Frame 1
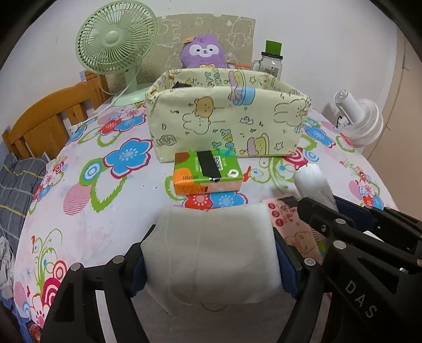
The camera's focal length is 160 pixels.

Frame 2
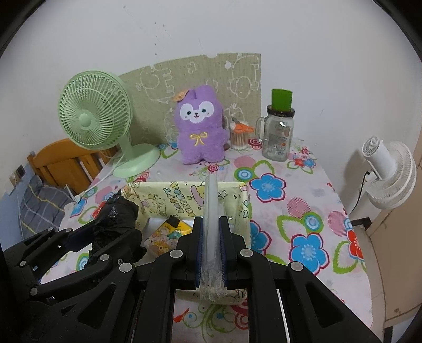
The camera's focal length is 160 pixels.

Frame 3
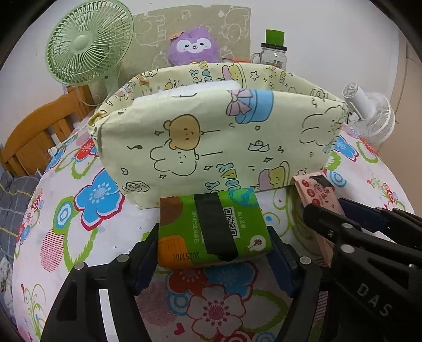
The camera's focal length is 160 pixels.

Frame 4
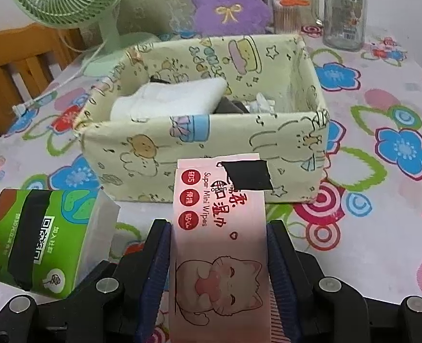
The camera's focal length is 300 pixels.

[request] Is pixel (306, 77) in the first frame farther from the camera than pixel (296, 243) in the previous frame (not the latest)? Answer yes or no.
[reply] Yes.
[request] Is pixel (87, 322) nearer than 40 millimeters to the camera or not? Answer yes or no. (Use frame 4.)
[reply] No.
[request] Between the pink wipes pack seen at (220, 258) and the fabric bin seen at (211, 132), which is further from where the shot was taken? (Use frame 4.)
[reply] The fabric bin.
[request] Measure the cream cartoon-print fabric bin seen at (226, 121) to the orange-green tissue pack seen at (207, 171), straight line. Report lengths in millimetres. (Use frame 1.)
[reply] 60 millimeters.
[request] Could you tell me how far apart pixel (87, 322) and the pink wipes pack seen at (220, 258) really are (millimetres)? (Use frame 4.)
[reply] 61 millimeters.
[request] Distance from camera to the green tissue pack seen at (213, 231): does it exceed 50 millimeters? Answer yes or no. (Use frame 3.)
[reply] Yes.
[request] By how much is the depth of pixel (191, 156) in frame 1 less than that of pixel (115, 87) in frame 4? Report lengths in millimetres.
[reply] 89 millimeters.
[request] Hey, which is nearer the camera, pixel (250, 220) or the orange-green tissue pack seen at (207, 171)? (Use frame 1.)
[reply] Pixel (250, 220).
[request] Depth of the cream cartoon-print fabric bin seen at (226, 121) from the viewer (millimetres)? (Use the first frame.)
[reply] 169 millimeters.
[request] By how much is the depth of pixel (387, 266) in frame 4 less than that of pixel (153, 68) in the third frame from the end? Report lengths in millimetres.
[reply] 188 millimeters.
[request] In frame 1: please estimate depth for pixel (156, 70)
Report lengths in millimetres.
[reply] 459 millimeters.
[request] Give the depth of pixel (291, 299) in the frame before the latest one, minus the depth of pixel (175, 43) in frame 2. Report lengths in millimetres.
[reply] -244 millimeters.
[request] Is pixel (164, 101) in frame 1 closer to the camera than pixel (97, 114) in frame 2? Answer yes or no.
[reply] Yes.
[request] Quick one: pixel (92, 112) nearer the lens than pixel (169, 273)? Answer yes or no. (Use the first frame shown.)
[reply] No.
